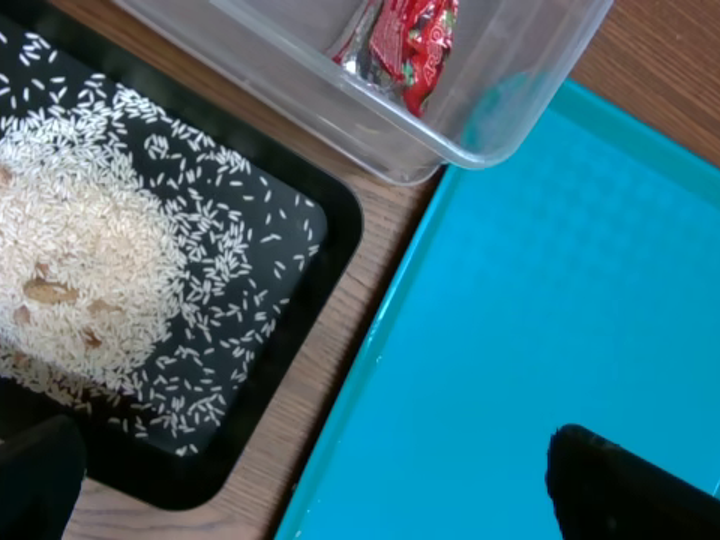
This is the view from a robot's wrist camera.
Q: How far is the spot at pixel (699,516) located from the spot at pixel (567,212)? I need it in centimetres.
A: roughly 27.6 centimetres
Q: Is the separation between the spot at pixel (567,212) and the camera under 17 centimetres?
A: nope
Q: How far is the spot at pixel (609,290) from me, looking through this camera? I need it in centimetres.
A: roughly 33.0 centimetres
